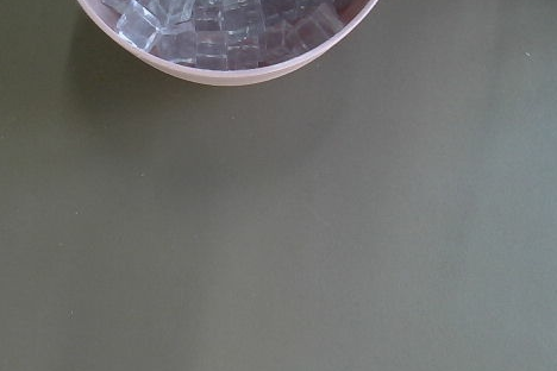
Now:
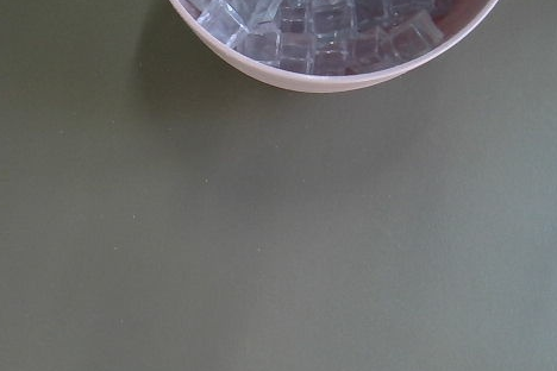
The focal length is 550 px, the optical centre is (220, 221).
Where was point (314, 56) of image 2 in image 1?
[227, 52]
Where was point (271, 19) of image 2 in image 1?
[188, 19]
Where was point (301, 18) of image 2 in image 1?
[213, 17]
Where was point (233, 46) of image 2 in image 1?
[151, 48]
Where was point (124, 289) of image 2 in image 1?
[71, 282]
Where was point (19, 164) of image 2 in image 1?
out of view
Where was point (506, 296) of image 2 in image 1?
[426, 263]
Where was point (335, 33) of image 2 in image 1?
[246, 29]
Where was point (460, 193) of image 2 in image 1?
[378, 170]
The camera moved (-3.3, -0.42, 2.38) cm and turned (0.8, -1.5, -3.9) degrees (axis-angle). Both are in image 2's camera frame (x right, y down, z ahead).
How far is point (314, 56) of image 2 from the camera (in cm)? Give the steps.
In image 1: (227, 52)
Lens distortion: small
With the camera's turn undone = (227, 52) rotated by (-0.8, 1.5, 3.9) degrees = (253, 62)
Shift in x = 253 - 314 = -61 px
Pixels from centre = 253 - 220 = 33 px
Depth = (focal length * move right - pixels from centre * move ahead) / shift = (550 * (-3.3) - 33 * 2.38) / (-61) = (-1815 - 78.54) / (-61) = -1893.54 / (-61) = 31.0 cm
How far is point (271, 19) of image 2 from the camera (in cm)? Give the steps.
In image 1: (188, 19)
Lens distortion: small
With the camera's turn undone = (188, 19) rotated by (-0.8, 1.5, 3.9) degrees = (216, 27)
Shift in x = 216 - 271 = -55 px
Pixels from centre = 216 - 220 = -4 px
Depth = (focal length * move right - pixels from centre * move ahead) / shift = (550 * (-3.3) - (-4) * 2.38) / (-55) = (-1815 - (-9.52)) / (-55) = -1805.48 / (-55) = 32.8 cm
